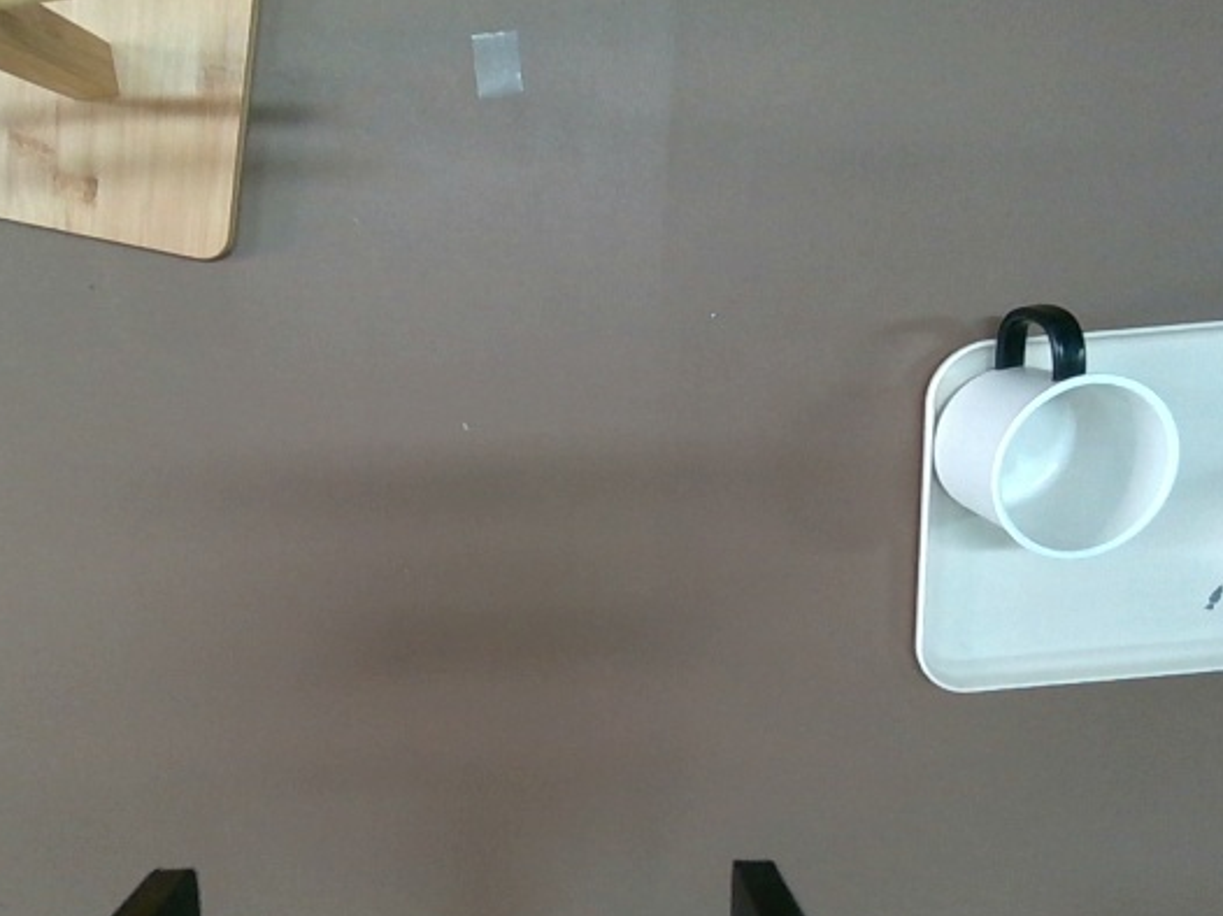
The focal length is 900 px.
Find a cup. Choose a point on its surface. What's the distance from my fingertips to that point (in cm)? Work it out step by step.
Where the fingertips would meet: at (471, 885), depth ≈ 16.4 cm
Cup: at (1061, 459), depth ≈ 53.4 cm
Forward = object depth - fingertip depth = 53.4 - 16.4 = 37.0 cm
Right of the fingertips ≈ 32.9 cm
Down from the fingertips ≈ -11.4 cm
Total distance = √(forward² + right² + down²) = √(37.0² + 32.9² + (-11.4)²) = 50.8 cm
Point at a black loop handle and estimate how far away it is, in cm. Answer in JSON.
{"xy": [1061, 326], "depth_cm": 45.0}
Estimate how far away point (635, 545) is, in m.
0.541
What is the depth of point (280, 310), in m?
0.498
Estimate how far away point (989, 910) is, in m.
0.619
